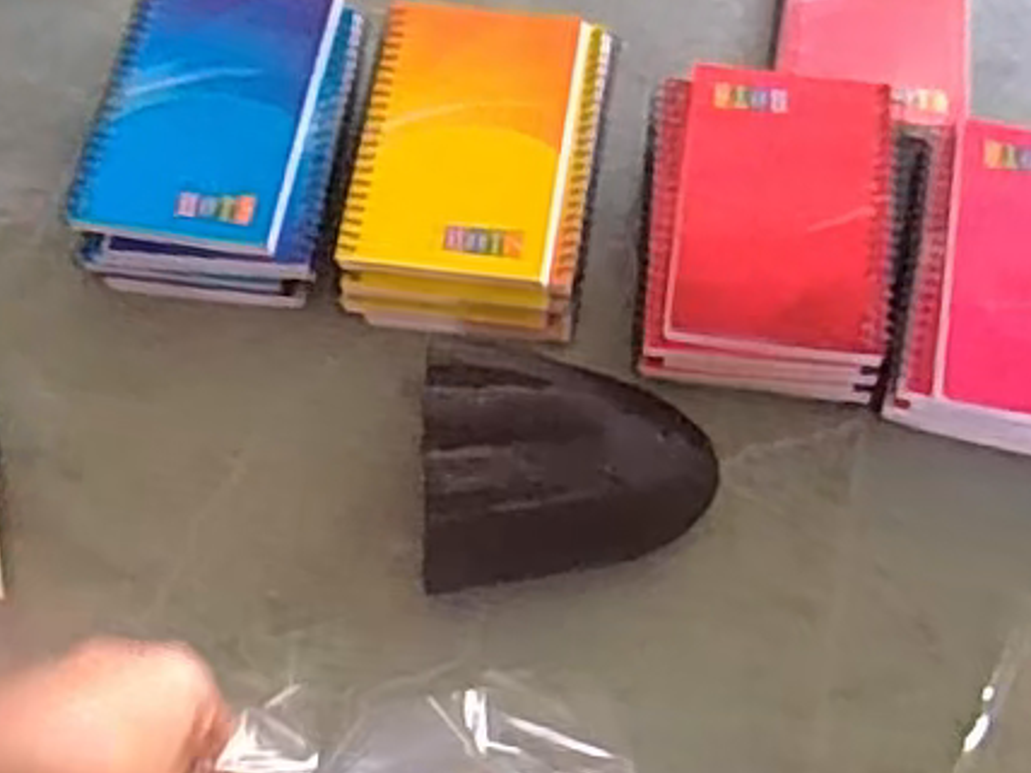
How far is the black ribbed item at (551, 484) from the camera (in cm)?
50.5
